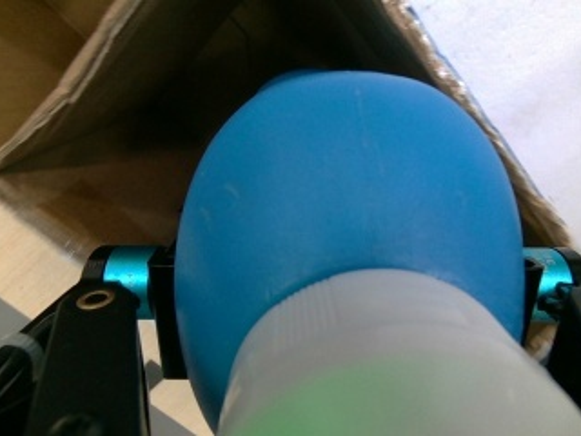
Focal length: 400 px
foreground pick, the point at (x=102, y=64) vs the point at (x=443, y=20) ... the point at (x=102, y=64)
foreground pick, the blue bottle near (x=342, y=198) vs the point at (x=500, y=104) ... the blue bottle near (x=342, y=198)
foreground pick, the point at (x=218, y=77) vs the point at (x=351, y=269) ... the point at (x=351, y=269)
the point at (x=196, y=224) camera depth ... 8.4 cm
estimated 3D distance, the point at (x=151, y=311) to the blue bottle near (x=342, y=198) ... 5.2 cm
